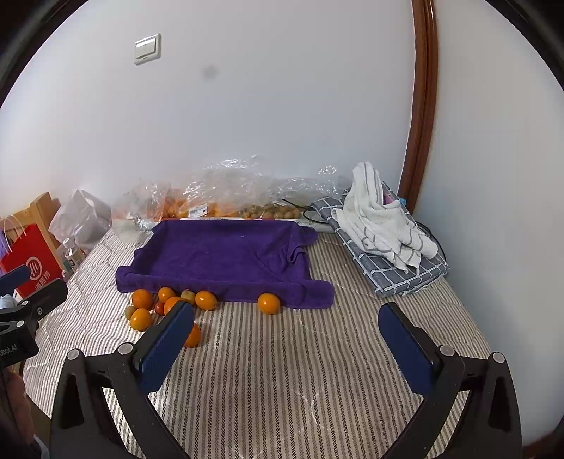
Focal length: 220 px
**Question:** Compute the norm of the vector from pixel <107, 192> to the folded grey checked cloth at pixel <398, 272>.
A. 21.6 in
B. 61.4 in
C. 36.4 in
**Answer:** C

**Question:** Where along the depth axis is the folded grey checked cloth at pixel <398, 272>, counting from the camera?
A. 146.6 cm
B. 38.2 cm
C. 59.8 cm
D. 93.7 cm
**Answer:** B

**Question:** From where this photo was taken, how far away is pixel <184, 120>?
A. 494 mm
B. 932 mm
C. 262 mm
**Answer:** A

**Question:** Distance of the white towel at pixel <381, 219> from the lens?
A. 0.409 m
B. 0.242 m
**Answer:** A

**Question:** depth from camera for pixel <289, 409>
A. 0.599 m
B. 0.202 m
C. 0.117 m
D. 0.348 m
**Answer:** B

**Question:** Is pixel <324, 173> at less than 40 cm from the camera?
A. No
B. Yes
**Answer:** A

